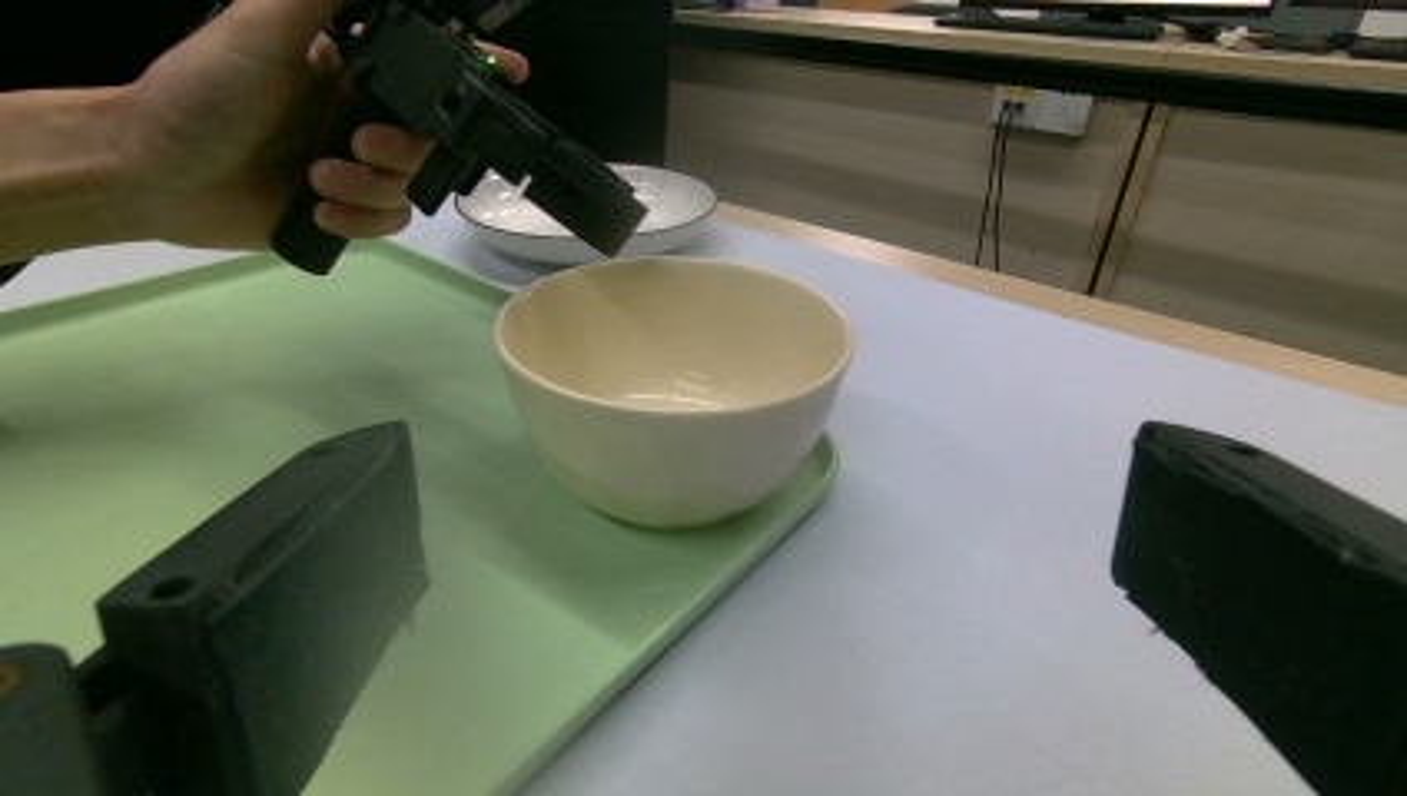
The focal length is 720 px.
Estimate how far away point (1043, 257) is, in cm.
139.8
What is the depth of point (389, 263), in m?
0.44
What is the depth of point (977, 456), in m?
0.29
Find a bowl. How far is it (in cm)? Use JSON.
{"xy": [675, 356], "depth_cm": 30.7}
